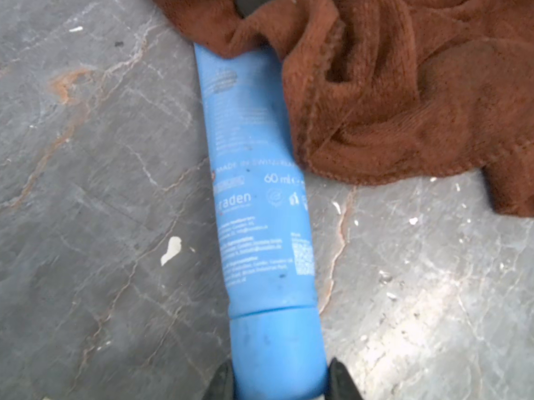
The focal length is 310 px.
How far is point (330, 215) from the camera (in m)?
0.135
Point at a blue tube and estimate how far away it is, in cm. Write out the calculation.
Pixel: (262, 216)
Endpoints: (217, 229), (308, 218)
Size in the image = √((308 − 217)² + (229 − 218)²) = 92 px
True size ≈ 3.0 cm
Distance from the camera = focal length × true size ÷ size in the image = 310 × 3.0 ÷ 92 = 10.1 cm
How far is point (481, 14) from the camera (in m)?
0.157
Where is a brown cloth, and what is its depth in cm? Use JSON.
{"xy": [452, 67], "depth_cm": 14.1}
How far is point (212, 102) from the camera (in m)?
0.122
